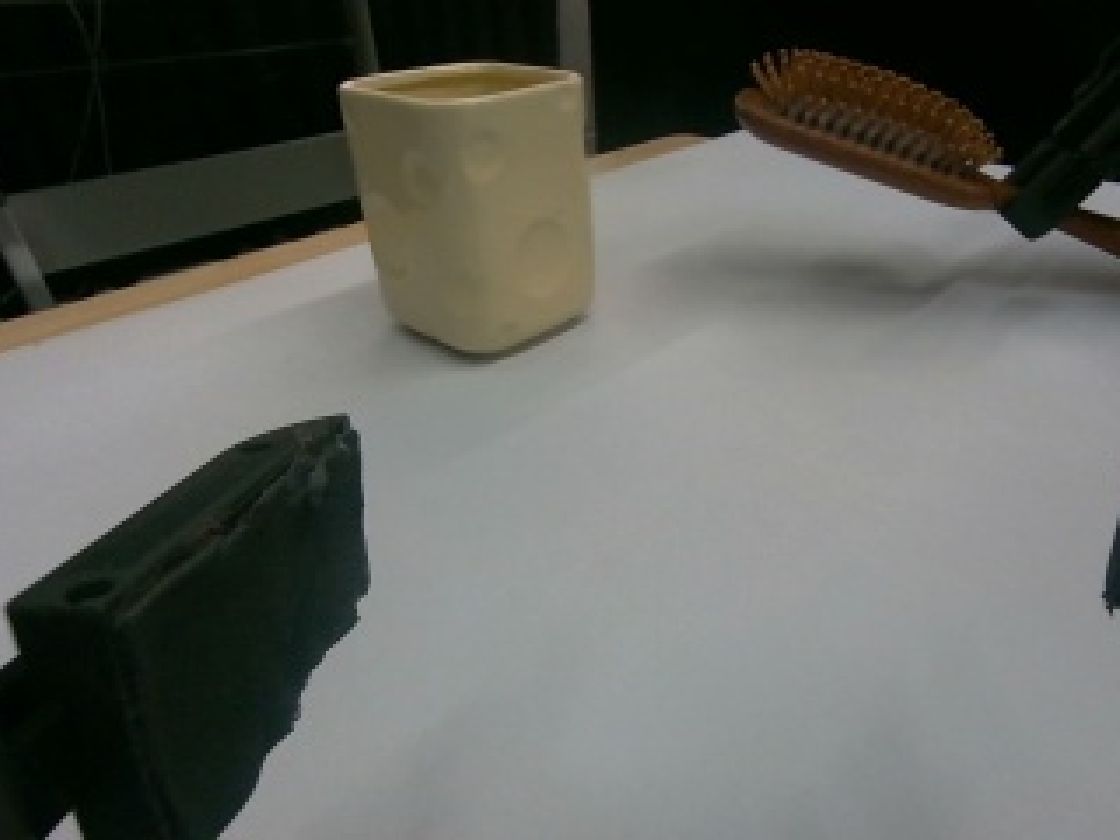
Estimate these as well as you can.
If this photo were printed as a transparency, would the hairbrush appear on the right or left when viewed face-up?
right
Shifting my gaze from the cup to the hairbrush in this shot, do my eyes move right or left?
right
